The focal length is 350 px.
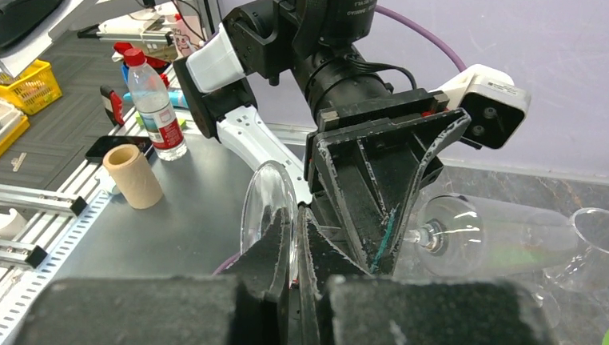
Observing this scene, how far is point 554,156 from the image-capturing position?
26.73 inches

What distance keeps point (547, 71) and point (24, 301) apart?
2.962 ft

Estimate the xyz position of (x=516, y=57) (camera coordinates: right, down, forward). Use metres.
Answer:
(0.345, -0.187, 0.564)

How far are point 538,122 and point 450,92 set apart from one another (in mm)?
510

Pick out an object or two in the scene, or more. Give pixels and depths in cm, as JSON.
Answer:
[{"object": "yellow storage bin", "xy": [29, 90], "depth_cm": 224.2}]

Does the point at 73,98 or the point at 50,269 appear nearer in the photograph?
the point at 50,269

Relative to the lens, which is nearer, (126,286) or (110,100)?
(126,286)

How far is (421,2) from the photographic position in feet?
1.761

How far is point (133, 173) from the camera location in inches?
22.32

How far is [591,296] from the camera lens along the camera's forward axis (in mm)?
479

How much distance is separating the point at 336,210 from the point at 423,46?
1.596ft

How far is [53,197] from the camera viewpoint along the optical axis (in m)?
0.626

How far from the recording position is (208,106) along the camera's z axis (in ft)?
1.654

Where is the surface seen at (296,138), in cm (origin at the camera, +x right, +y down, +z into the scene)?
(-1.7, -7.2, 74.6)

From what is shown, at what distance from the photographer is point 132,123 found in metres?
0.808

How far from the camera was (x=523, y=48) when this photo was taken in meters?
0.551

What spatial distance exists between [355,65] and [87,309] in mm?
247

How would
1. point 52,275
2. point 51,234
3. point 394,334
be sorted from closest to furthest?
point 394,334
point 52,275
point 51,234
